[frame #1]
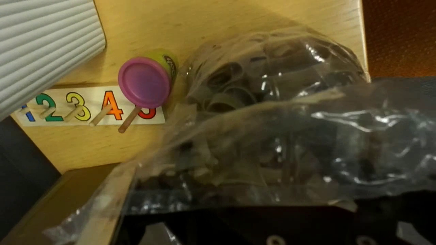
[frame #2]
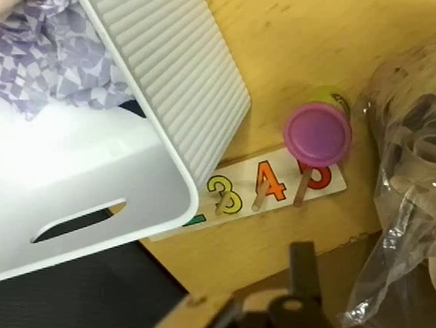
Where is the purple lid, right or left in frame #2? Right
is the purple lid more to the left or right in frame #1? Left
